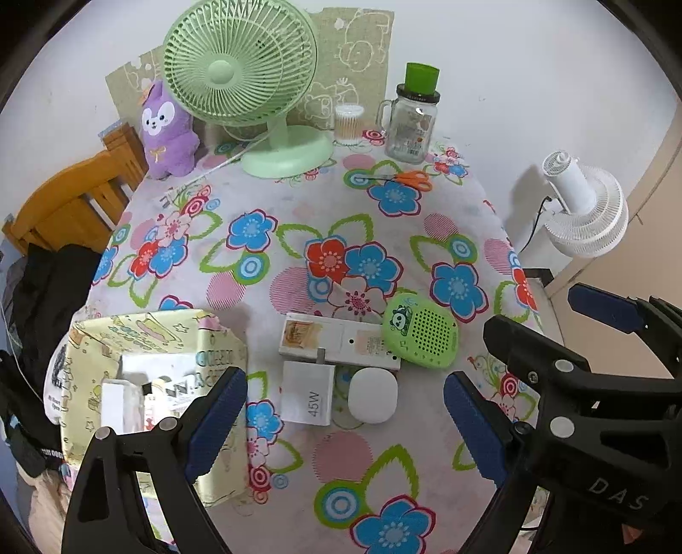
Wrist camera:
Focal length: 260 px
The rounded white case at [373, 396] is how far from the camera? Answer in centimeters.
about 23.4 cm

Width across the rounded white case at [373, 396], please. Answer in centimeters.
about 4.8 cm

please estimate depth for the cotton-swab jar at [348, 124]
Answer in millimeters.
about 408 mm

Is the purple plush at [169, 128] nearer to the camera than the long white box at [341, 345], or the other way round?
the long white box

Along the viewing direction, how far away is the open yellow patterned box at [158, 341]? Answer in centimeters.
about 20.9 cm

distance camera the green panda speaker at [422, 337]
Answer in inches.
about 10.1 in

